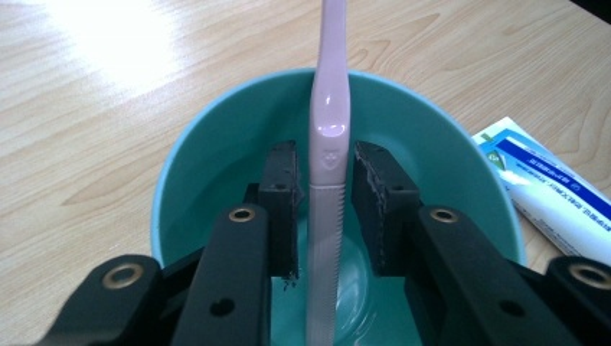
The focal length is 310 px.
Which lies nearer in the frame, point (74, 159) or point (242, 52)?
point (74, 159)

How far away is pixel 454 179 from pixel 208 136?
0.076 meters

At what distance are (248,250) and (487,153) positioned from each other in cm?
19.3

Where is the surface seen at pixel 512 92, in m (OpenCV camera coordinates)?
(0.166, -0.064, 0.249)

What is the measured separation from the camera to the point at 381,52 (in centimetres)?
25.3

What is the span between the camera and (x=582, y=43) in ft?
0.961

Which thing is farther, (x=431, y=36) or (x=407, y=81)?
(x=431, y=36)

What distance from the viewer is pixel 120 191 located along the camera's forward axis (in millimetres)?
172

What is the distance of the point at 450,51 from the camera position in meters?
0.265

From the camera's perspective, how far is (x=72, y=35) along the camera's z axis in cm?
22.2

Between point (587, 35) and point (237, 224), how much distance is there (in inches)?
15.59

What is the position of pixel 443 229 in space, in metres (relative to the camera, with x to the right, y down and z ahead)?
(0.029, 0.012, 0.067)

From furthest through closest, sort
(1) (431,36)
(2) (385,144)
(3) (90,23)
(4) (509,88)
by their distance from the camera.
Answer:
1. (1) (431,36)
2. (4) (509,88)
3. (3) (90,23)
4. (2) (385,144)

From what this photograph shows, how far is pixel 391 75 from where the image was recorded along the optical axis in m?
0.242

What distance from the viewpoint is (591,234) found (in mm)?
167

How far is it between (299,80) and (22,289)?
0.161 meters

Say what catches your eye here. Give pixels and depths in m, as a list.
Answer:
- toothbrush (327, 144): 0.086 m
- teal cup (216, 144): 0.099 m

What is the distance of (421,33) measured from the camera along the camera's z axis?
271 millimetres
